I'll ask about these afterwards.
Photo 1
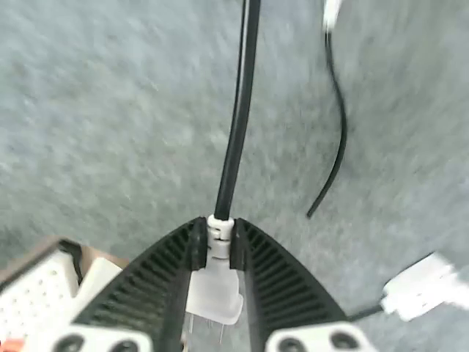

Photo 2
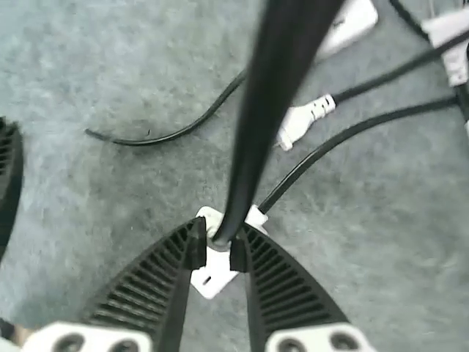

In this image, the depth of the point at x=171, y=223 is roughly 206 mm.
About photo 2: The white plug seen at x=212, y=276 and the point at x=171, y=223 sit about 45 mm from each other.
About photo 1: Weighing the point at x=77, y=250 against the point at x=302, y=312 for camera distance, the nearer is the point at x=302, y=312.
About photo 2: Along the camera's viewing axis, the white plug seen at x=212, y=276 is 183 mm out.
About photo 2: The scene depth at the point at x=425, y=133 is 190 mm.
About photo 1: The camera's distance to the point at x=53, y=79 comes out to 190 mm.
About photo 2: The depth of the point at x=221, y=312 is 204 mm.
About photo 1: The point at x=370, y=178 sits 238 mm from the camera.
